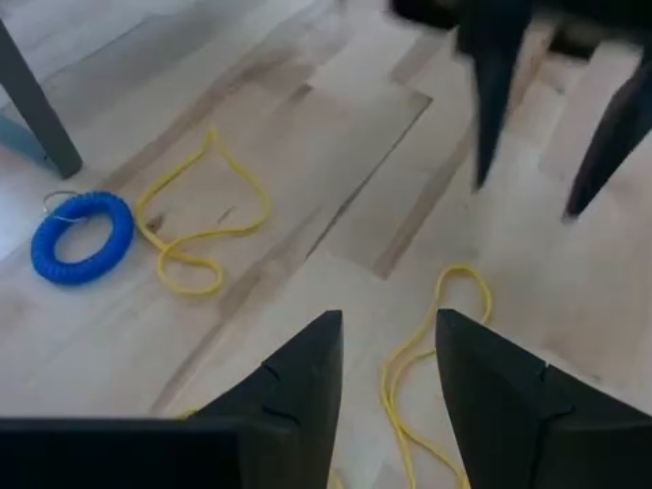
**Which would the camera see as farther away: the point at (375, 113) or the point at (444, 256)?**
the point at (375, 113)

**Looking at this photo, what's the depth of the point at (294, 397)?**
2.5 in

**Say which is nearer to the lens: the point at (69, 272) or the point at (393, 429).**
the point at (393, 429)

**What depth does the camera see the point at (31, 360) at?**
8.3 in

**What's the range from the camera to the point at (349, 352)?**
8.6 in

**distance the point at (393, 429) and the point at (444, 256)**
4.0 in

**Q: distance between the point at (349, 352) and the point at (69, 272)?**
5.8 in

